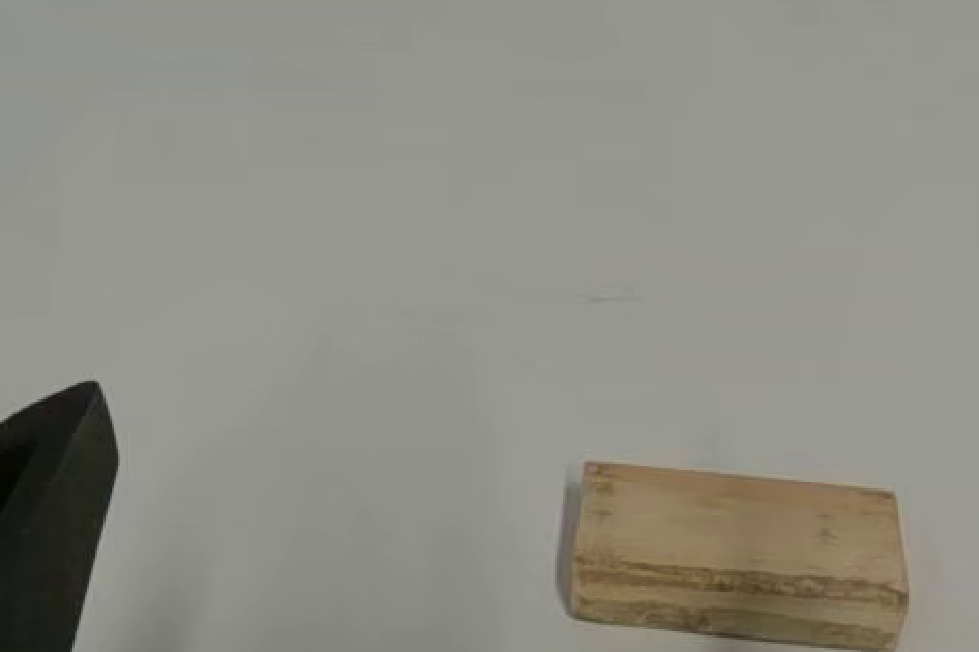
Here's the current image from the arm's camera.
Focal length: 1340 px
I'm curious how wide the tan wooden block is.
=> Roughly 3.1 cm
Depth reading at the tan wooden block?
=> Roughly 24.1 cm
